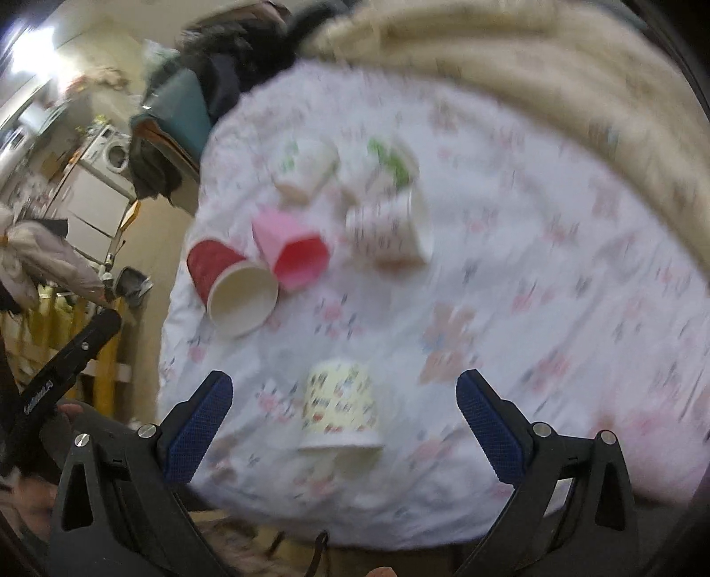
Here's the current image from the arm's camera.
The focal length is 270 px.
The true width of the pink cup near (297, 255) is 0.06 m.
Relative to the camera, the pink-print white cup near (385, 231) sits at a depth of 0.24 m.
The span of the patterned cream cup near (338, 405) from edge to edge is 0.05 m.
